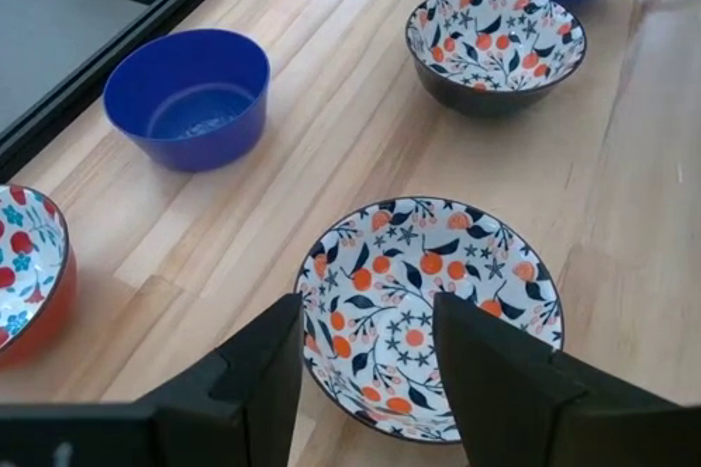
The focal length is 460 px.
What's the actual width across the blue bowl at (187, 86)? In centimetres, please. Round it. ~11 cm
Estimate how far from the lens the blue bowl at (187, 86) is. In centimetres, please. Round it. ~37 cm
